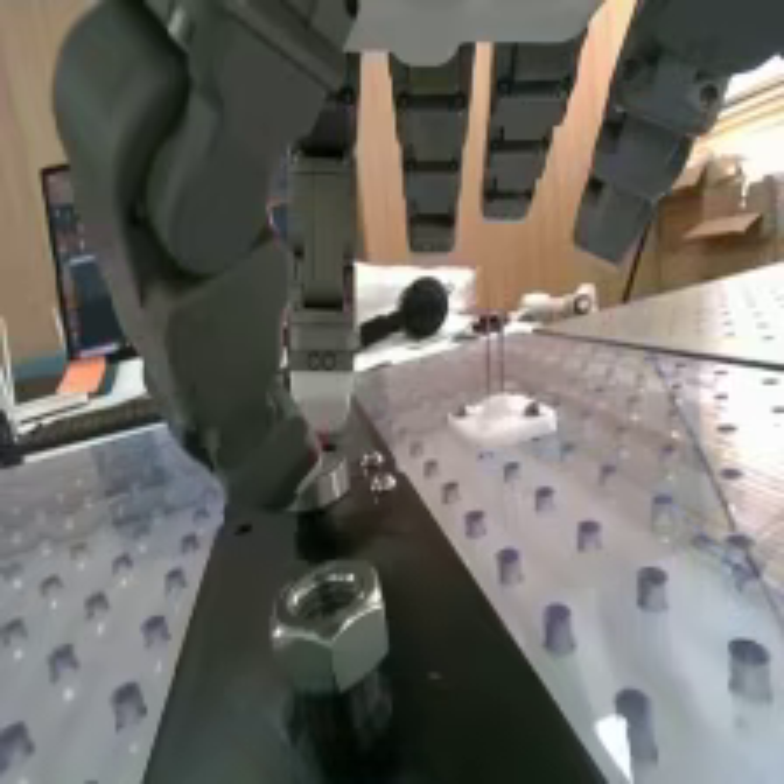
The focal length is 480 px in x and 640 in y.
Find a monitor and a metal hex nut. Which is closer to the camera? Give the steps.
Monitor: pixel (92, 323), depth ≈ 97.5 cm
Metal hex nut: pixel (327, 624), depth ≈ 7.5 cm
Compare the depths: 7.5 < 97.5
Answer: metal hex nut
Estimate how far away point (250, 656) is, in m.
0.102
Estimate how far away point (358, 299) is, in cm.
109.9
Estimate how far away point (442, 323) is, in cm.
104.0
